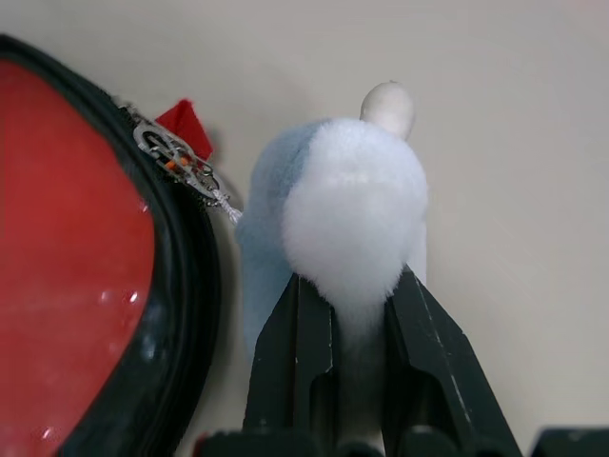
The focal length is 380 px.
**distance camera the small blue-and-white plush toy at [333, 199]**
Approximately 6.9 centimeters.

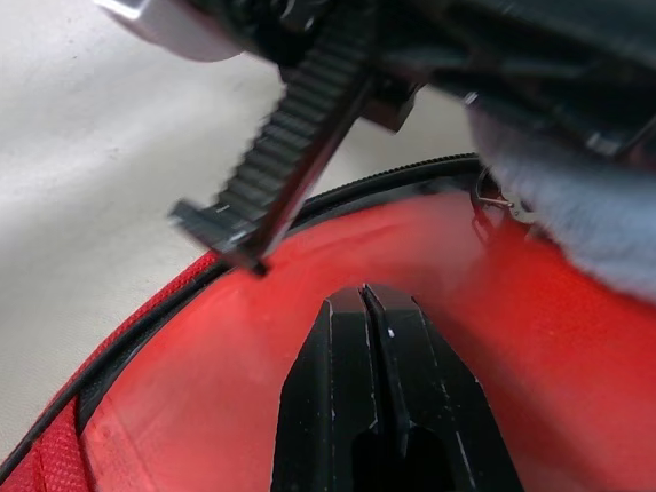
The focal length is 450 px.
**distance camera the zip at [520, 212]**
Approximately 10.3 centimeters.

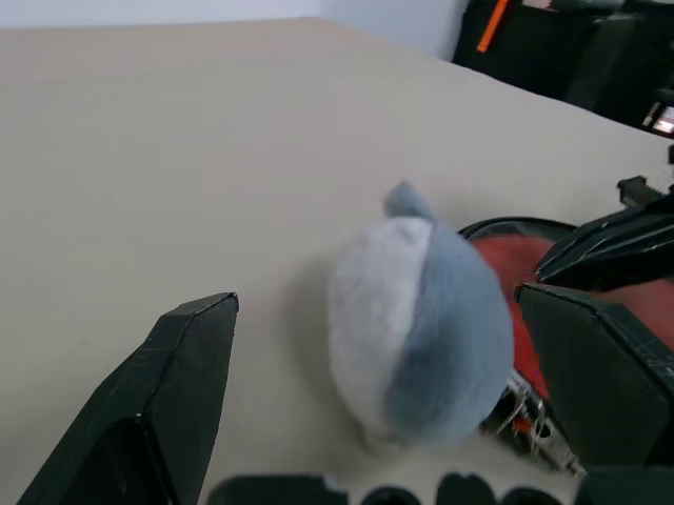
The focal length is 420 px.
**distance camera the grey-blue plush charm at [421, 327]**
Approximately 11.7 centimeters.

